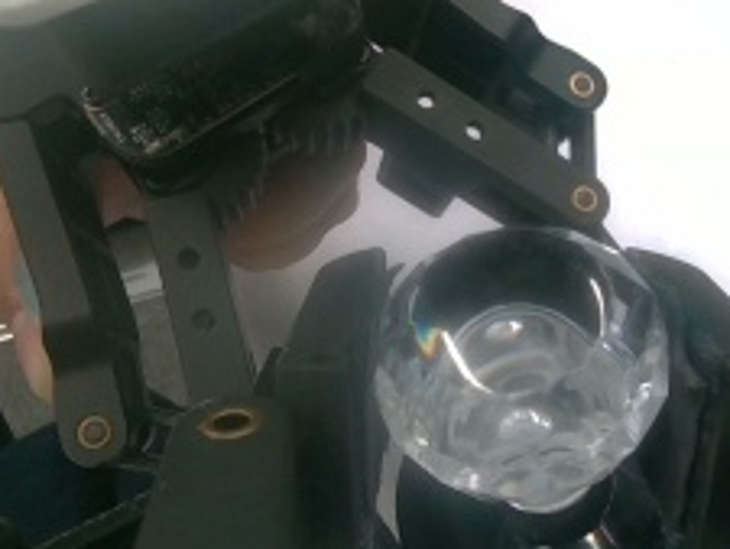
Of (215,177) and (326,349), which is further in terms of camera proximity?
(215,177)

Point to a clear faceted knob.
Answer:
[517,371]

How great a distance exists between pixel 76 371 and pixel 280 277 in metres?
0.152

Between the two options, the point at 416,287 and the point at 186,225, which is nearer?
the point at 416,287

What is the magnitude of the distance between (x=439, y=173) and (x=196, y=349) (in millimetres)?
54

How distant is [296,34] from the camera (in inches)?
4.66

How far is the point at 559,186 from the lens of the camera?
12.1 centimetres

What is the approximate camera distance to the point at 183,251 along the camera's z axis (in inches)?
4.68

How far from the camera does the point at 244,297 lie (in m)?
0.258

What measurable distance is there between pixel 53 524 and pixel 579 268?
20.7cm

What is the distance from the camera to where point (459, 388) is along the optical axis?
82 mm

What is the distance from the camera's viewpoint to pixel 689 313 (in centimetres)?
8.1

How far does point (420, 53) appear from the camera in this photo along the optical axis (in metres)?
0.136

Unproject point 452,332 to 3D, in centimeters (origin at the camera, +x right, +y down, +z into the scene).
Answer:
(1.1, 0.7, 8.6)

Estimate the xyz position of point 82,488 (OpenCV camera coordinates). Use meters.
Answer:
(-0.091, 0.070, 0.239)

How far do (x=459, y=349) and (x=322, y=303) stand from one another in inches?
0.71

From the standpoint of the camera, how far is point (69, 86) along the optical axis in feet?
0.387

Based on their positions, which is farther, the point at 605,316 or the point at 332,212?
the point at 332,212
